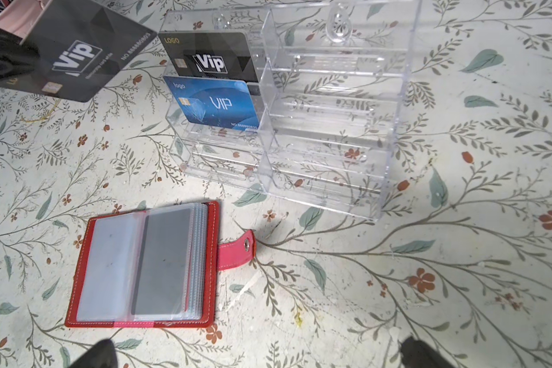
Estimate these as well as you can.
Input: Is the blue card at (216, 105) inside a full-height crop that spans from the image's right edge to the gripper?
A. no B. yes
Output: A
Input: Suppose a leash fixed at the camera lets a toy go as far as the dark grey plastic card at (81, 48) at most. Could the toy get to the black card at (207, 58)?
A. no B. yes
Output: A
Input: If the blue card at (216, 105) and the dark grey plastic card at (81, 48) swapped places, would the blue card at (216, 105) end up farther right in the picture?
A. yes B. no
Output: B
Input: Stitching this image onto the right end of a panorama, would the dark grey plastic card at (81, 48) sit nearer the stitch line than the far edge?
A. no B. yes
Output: B
